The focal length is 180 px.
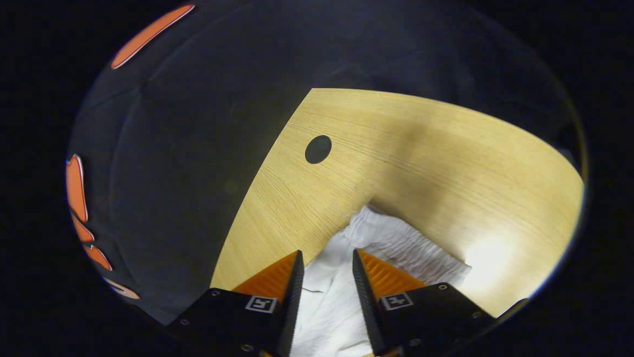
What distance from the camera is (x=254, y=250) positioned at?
0.314 meters

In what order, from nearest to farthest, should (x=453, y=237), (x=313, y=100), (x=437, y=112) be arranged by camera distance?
(x=453, y=237), (x=437, y=112), (x=313, y=100)

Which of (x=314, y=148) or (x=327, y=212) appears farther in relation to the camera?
(x=314, y=148)

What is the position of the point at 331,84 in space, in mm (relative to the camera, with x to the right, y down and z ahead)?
(36, -277, 396)

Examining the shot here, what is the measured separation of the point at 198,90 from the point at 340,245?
1.125ft

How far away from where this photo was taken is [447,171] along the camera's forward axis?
15.9cm

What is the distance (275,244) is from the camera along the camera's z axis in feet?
0.926

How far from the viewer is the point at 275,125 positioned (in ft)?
1.213

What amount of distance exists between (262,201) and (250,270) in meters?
0.175

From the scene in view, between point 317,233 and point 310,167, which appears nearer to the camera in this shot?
point 317,233

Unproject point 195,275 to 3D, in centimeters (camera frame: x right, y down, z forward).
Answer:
(-38.4, 34.4, 36.3)

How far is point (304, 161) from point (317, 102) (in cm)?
15.9

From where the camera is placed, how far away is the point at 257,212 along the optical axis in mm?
344

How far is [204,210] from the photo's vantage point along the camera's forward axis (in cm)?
34.3

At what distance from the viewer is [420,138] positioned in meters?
0.191

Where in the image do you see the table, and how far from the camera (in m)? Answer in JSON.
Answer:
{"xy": [436, 157], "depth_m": 0.173}

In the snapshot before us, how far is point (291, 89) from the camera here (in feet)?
1.114

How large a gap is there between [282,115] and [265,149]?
0.317 feet
